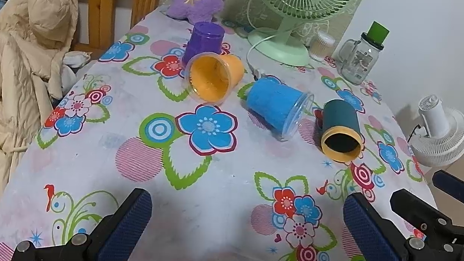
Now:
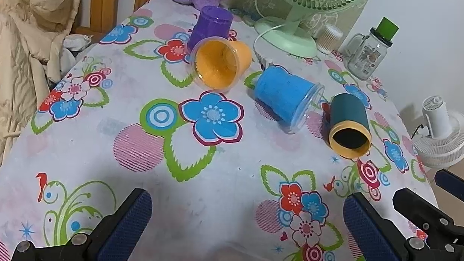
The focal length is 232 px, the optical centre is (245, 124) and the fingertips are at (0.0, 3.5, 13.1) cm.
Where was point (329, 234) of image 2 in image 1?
[323, 236]
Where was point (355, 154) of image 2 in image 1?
[348, 158]
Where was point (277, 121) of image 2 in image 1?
[269, 130]
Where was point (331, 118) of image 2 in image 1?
[323, 124]
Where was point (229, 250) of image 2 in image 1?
[225, 252]
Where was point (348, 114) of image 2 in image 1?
[339, 120]
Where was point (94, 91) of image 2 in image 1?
[95, 107]
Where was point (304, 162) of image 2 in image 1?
[296, 168]
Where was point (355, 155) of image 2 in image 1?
[347, 159]
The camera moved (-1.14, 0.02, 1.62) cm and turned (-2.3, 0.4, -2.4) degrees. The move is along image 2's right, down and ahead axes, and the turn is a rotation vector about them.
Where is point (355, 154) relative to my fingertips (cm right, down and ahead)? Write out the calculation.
In image 1: (348, 158)
Lens distortion: too large to triangulate
Depth ≈ 33.2 cm
Right of the camera ≈ 17.3 cm
Down from the camera ≈ 4.8 cm
From the fingertips = (right, down, depth) − fingertips = (17.3, 4.8, 33.2) − (0.0, 3.5, 13.1) = (17.3, 1.3, 20.1) cm
Is that point where the fingertips would close? no
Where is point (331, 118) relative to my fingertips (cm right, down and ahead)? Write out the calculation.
In image 1: (323, 124)
Lens distortion: too large to triangulate
Depth ≈ 34.9 cm
Right of the camera ≈ 13.6 cm
Down from the camera ≈ -0.9 cm
From the fingertips = (right, down, depth) − fingertips = (13.6, -0.9, 34.9) − (0.0, 3.5, 13.1) = (13.6, -4.4, 21.8) cm
Is that point where the fingertips would close? no
